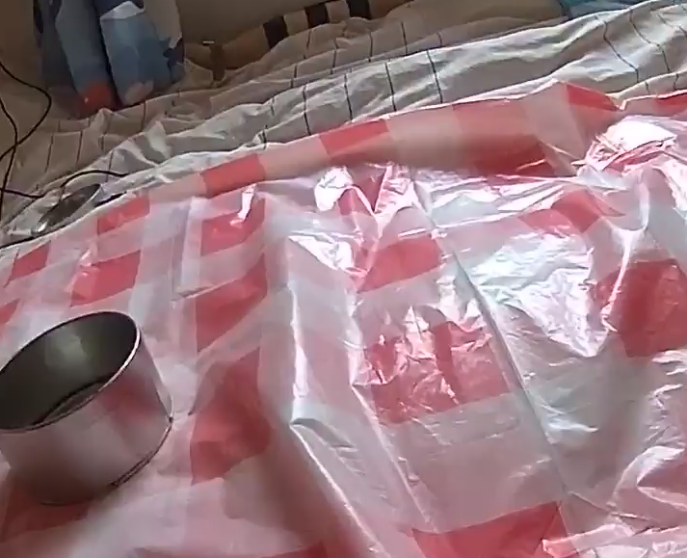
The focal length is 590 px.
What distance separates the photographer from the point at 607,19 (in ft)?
2.29

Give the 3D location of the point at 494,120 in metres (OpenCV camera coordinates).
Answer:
(0.120, -0.137, 0.476)

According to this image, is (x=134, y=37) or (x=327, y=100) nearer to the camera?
(x=327, y=100)

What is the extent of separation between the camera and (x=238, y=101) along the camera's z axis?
2.749ft

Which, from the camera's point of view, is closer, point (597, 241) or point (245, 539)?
point (245, 539)

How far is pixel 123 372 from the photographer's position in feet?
0.86

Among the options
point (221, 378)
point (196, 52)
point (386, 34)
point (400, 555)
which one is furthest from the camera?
point (196, 52)

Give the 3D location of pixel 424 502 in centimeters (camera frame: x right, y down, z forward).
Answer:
(2.9, 8.1, 20.4)

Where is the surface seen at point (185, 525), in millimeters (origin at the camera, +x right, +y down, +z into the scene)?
(-68, 97, 223)

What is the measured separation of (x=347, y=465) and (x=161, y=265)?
0.951ft

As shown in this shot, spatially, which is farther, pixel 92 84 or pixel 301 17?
pixel 301 17

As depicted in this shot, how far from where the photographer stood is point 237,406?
10.92 inches

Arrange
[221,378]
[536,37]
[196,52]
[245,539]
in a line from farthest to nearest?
[196,52] → [536,37] → [221,378] → [245,539]

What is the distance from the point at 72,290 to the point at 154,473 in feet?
0.79

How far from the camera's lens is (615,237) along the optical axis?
30.8 centimetres

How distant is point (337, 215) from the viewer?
431 millimetres

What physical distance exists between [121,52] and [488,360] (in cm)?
85.5

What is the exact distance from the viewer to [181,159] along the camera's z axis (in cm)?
69.3

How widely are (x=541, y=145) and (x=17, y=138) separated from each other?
2.544ft

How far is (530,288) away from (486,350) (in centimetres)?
5.0

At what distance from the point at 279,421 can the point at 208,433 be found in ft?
0.21

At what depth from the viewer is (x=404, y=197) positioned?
0.45 m

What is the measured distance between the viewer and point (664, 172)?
14.25 inches
